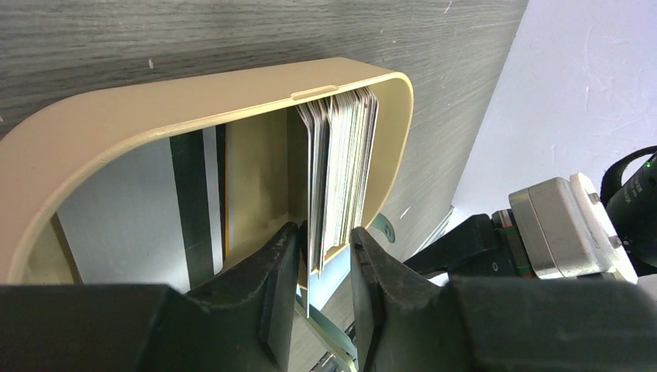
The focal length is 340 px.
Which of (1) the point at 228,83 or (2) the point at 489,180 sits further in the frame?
(2) the point at 489,180

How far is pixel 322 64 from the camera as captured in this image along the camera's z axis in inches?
6.21

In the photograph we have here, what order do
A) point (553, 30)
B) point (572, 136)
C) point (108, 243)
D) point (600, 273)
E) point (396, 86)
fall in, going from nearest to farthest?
point (108, 243) < point (600, 273) < point (396, 86) < point (553, 30) < point (572, 136)

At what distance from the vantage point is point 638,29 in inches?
18.11

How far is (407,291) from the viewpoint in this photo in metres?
0.074

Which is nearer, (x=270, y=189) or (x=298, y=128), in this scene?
(x=298, y=128)

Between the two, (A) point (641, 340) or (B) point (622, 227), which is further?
(B) point (622, 227)

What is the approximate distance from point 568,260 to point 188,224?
155 mm

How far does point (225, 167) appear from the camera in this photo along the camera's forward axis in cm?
14.3

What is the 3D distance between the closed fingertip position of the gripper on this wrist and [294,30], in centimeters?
9.2

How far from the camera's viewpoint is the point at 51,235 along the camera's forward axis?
0.100 meters

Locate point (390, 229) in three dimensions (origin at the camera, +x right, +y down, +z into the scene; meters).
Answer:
(0.052, 0.035, 0.284)

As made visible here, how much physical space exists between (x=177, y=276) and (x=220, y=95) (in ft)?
0.261

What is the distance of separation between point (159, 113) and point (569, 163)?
66.9 centimetres

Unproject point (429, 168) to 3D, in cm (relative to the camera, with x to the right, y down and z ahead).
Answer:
(13.6, -2.6, 45.0)

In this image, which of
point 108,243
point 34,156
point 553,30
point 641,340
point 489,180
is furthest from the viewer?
point 489,180

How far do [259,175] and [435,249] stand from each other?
0.133 m

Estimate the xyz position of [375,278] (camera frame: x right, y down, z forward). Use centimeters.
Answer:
(1.2, 2.2, 8.2)

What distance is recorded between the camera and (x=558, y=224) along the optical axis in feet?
0.457

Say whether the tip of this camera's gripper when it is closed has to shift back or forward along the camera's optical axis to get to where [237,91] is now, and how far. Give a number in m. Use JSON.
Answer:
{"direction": "back", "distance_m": 0.042}

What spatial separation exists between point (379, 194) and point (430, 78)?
6.14 inches

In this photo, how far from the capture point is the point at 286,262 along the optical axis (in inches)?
4.02

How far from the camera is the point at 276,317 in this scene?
8.2 centimetres

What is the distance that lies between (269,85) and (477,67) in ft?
1.298

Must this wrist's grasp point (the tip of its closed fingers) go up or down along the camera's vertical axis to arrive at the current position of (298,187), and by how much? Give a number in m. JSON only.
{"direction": "up", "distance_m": 0.018}

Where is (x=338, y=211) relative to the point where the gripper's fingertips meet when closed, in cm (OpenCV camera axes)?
(0.7, -0.7, 0.6)

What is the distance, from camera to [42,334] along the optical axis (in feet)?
0.101
